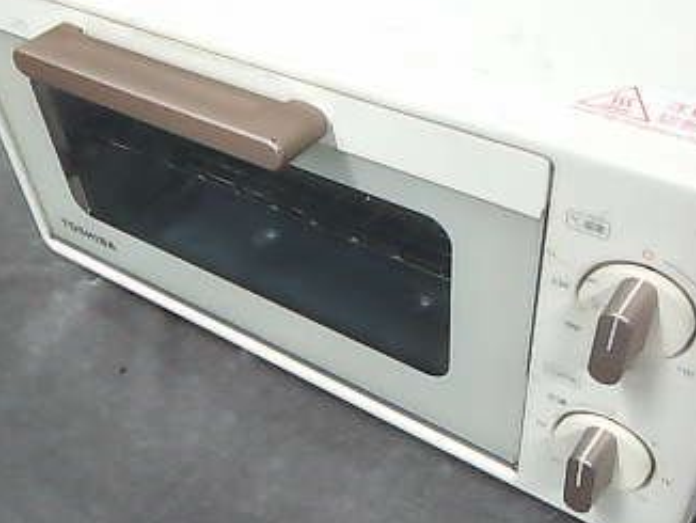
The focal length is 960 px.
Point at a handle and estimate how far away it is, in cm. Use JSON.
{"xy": [257, 129], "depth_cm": 33.0}
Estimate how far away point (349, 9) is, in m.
0.34
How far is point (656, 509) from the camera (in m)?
0.36
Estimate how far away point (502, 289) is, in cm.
33.7
